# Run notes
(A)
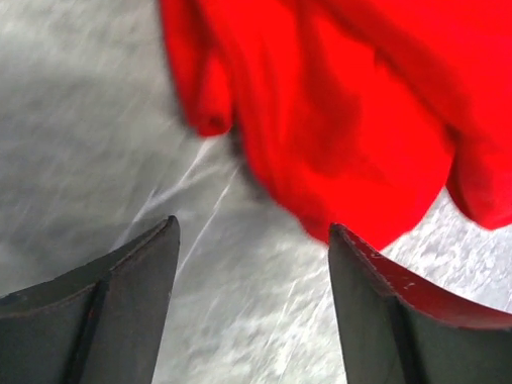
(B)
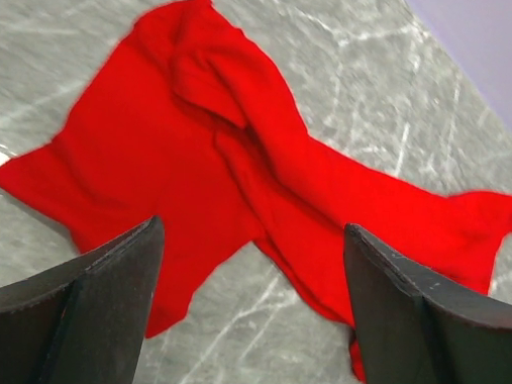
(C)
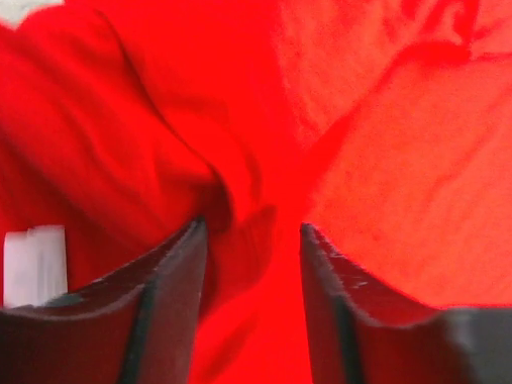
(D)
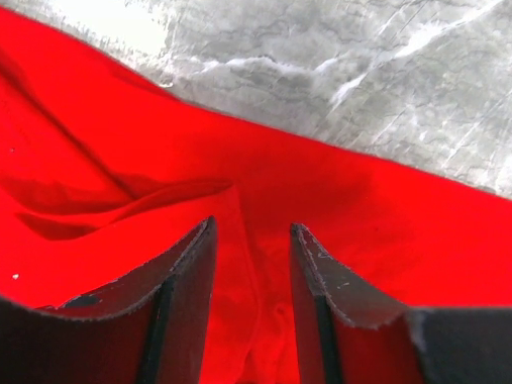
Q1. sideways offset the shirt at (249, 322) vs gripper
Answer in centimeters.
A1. 0.4 cm left

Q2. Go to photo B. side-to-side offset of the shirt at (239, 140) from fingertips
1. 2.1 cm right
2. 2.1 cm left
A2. 2.

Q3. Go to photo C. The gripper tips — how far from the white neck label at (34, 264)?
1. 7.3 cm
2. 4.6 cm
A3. 1.

